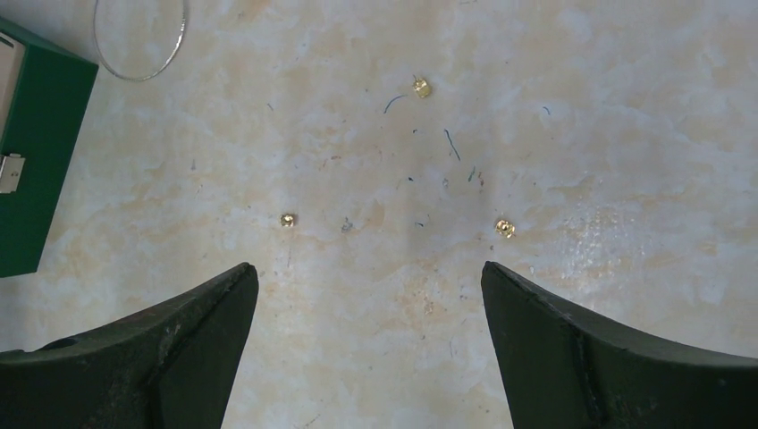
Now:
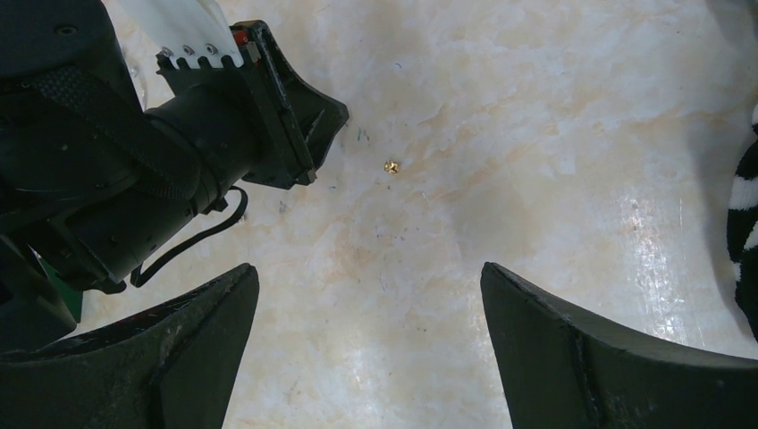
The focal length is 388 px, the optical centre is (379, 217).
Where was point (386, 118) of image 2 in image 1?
[512, 167]
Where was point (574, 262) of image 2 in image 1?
hidden
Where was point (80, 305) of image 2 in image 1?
[40, 253]
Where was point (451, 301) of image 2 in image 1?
hidden
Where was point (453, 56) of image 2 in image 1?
[619, 125]
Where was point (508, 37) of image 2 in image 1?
[693, 127]
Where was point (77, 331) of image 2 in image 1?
[31, 280]
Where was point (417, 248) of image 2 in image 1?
hidden
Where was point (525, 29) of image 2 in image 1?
[718, 125]
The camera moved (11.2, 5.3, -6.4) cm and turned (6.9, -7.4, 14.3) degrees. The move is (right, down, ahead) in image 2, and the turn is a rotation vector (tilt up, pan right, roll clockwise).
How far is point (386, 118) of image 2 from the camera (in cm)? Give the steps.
Match in image 1: (512, 167)
Lens distortion: small
Without the rotation = (512, 167) rotated by (-6.9, 7.4, -14.3) degrees = (557, 173)
Parallax in x = 557 − 386 = 171 px
Pixels from centre = 557 − 379 = 178 px
Depth = (focal length × move right − pixels from centre × move ahead) ÷ parallax = (388 × 11.2 − 178 × (-6.4)) ÷ 171 = (4345.6 − (-1139.2)) ÷ 171 = 5484.8 ÷ 171 = 32.1 cm
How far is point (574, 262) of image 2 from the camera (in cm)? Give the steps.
Match in image 1: hidden, so can't triangulate
Estimated depth ≈ 26.6 cm
